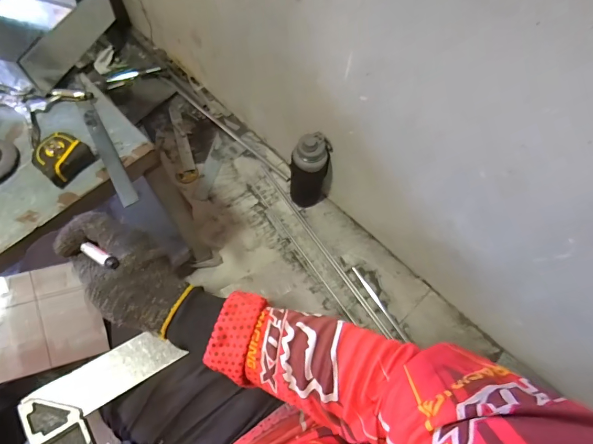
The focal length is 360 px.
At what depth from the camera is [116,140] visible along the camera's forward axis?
57.1 cm

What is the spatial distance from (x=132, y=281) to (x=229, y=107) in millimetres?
1032

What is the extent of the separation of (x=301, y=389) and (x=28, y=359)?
273 millimetres

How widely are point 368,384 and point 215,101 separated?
3.874 feet

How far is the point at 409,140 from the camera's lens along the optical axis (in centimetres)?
72.7

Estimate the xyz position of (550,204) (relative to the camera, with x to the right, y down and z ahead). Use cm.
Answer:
(40.6, -2.7, 60.6)

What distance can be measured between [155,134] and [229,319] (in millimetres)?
1038

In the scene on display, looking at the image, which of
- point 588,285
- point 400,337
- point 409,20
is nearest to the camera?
point 409,20

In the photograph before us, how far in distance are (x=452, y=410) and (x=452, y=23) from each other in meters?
0.510

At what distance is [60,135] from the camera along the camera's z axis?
53.3cm

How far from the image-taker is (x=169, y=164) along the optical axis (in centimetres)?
116.5

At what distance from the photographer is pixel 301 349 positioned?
1.102 feet

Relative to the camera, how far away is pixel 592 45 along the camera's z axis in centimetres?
43.7

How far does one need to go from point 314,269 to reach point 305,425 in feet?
2.278

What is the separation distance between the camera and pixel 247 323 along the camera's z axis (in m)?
0.342

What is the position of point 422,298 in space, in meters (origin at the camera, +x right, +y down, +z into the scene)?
(0.346, 0.213, 1.026)

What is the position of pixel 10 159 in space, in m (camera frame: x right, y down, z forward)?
(-0.449, -0.098, 0.545)

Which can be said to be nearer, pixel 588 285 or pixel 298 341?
pixel 298 341

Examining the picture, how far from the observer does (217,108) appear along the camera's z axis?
50.46 inches

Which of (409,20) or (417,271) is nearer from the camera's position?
(409,20)

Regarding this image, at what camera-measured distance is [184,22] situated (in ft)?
3.571

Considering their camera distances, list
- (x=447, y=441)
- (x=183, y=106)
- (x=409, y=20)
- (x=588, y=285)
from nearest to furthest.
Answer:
1. (x=447, y=441)
2. (x=409, y=20)
3. (x=588, y=285)
4. (x=183, y=106)

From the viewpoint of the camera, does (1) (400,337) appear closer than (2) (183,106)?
Yes
